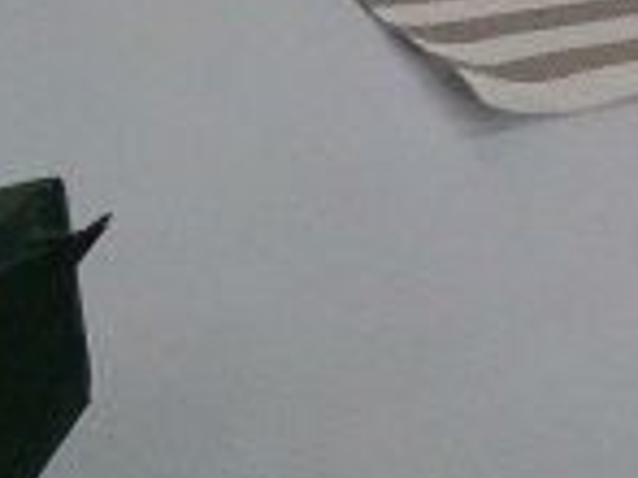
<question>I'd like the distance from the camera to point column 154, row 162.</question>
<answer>0.216 meters</answer>
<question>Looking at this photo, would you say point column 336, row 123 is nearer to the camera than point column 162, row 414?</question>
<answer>No</answer>
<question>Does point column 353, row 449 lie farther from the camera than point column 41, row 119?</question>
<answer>No</answer>
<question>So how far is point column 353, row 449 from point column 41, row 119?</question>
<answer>0.111 meters</answer>
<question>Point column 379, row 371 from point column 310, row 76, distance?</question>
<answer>0.095 meters</answer>
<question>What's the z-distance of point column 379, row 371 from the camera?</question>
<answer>0.177 meters</answer>
